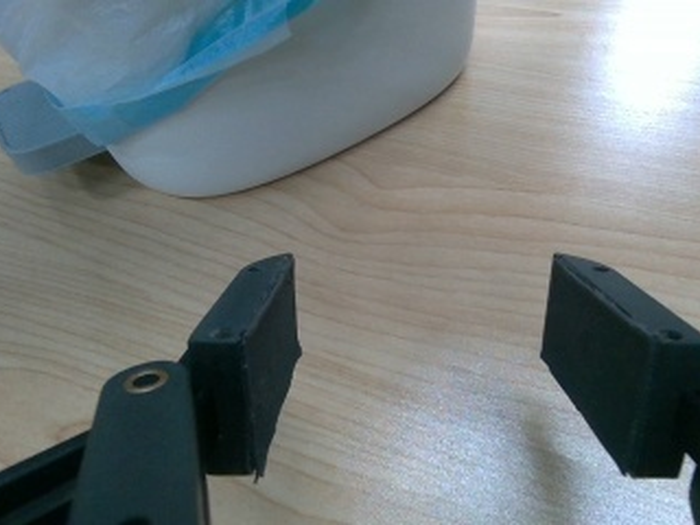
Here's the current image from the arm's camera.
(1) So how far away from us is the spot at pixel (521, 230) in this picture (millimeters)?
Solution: 157 millimeters
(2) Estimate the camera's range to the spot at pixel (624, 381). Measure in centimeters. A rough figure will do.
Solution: 7 centimeters
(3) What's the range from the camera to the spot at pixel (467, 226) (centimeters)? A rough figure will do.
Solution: 16 centimeters
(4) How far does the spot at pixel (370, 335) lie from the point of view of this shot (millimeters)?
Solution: 140 millimeters
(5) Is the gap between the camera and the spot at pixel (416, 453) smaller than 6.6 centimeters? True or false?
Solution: false
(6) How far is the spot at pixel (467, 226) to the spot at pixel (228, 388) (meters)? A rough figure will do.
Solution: 0.11 meters
